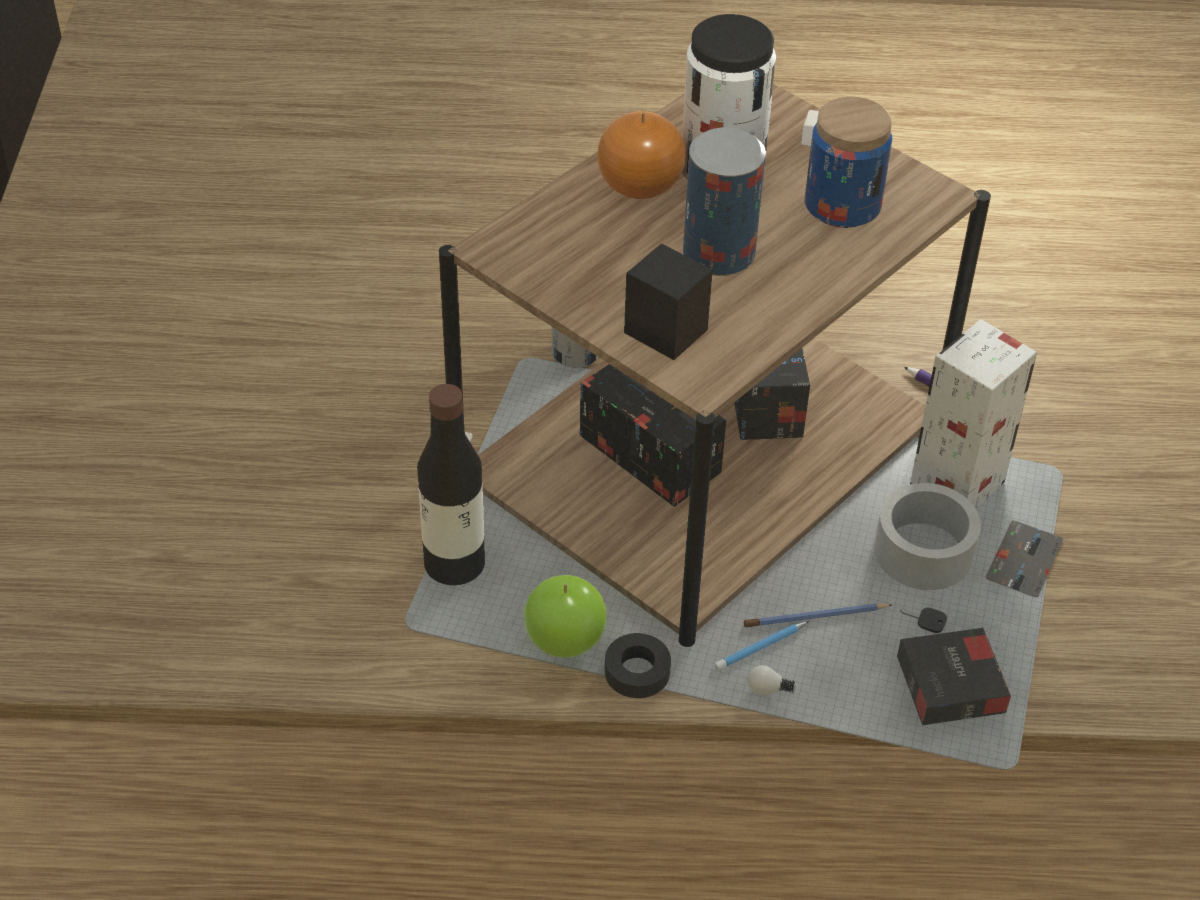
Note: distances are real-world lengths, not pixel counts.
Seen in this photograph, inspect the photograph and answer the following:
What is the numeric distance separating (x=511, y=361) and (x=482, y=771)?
0.95 metres

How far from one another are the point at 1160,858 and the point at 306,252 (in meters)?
1.50

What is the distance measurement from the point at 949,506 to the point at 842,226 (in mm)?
318

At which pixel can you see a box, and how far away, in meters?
(973,412), 1.868 meters

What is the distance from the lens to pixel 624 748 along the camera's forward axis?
2.90 m

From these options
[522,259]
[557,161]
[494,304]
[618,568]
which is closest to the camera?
[522,259]

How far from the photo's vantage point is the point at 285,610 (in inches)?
73.77

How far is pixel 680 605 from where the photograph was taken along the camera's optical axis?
1872 mm

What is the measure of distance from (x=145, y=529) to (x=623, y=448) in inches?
19.04

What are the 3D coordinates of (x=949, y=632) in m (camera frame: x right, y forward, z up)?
(0.328, 1.833, -0.171)

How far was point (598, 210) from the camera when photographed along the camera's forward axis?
1.82m

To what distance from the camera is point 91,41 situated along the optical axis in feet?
8.22

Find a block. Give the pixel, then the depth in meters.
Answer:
(667, 301), 1.640 meters

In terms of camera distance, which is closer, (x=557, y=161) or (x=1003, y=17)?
(x=557, y=161)

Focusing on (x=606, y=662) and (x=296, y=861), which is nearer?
(x=606, y=662)

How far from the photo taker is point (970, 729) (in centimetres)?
179.2

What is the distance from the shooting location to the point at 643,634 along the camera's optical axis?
183.6cm

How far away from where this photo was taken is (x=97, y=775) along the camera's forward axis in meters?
2.85

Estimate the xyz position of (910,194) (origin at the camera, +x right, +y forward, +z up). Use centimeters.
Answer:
(29.3, 184.4, 24.1)
